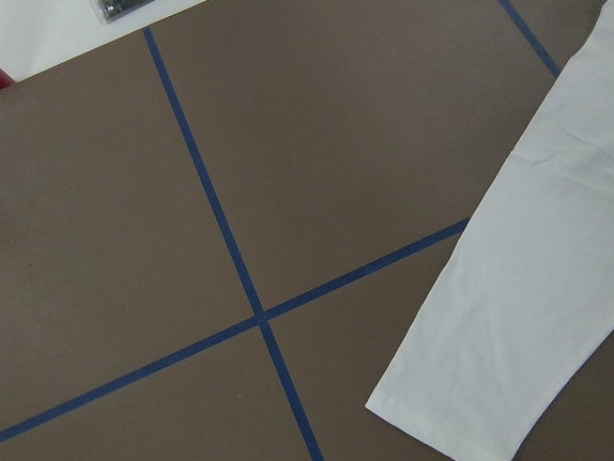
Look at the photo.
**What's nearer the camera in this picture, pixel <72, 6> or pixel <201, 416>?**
Pixel <201, 416> is nearer the lens.

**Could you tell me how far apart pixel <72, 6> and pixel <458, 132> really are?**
Roughly 25.3 in in a straight line.

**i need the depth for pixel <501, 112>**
21.1 in or so.

